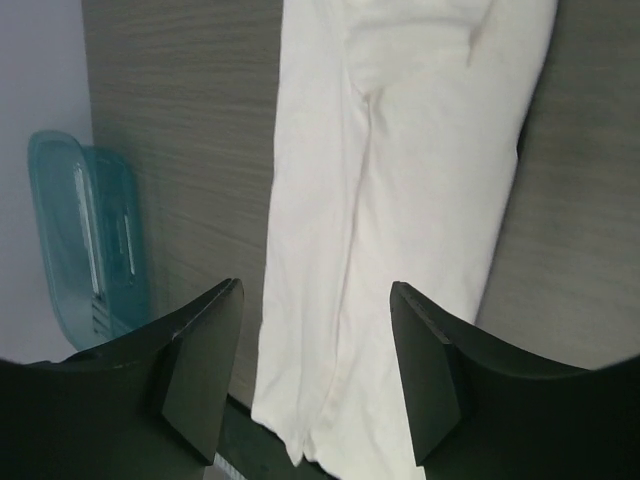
the depth at the point at (271, 337)? Use cm. Roughly is fine. Reply in plain English. Answer: Approximately 46 cm.
Which has the larger depth value, the point at (160, 91) or the point at (293, 73)? Reply in plain English. Answer: The point at (160, 91) is further away.
Which is the more faraway one, the point at (205, 316) or the point at (471, 140)? Reply in plain English. Answer: The farther one is the point at (471, 140).
How far off is the point at (431, 317) from whoever took this picture? Use cm. Roughly is fine. Reply in plain English. Answer: Roughly 10 cm from the viewpoint.
